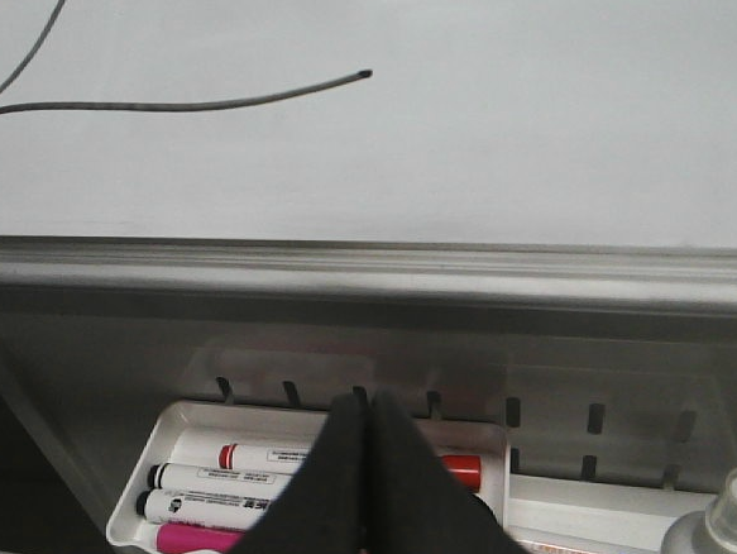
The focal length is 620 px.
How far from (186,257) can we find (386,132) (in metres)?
0.09

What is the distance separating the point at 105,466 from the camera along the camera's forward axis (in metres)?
0.44

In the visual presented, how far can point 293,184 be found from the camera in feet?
0.77

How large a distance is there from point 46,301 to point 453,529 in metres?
0.24

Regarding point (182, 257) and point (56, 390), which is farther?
point (56, 390)

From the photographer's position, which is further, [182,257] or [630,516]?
[630,516]

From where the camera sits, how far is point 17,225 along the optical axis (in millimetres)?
261

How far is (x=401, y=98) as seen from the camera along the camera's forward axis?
0.23m

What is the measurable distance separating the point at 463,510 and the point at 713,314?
0.581 ft

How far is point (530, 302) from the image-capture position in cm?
22.0

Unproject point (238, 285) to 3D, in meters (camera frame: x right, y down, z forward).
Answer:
(-0.049, 0.003, 0.236)

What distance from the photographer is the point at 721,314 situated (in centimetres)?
22.0

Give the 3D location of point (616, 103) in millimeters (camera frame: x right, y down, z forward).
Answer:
(84, -59, 211)

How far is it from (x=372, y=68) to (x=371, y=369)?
0.15 m

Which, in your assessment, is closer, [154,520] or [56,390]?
[154,520]

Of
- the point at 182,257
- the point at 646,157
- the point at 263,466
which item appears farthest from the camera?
the point at 263,466

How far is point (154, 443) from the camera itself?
0.35m

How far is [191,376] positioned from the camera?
349 mm

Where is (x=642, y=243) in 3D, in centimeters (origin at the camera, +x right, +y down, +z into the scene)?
(9.3, -1.1, 21.0)

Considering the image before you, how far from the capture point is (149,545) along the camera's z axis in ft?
1.05

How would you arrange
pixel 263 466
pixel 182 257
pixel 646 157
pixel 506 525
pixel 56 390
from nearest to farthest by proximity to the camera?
pixel 646 157, pixel 182 257, pixel 506 525, pixel 263 466, pixel 56 390

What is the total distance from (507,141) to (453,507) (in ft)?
0.55

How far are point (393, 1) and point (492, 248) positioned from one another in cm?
9.8
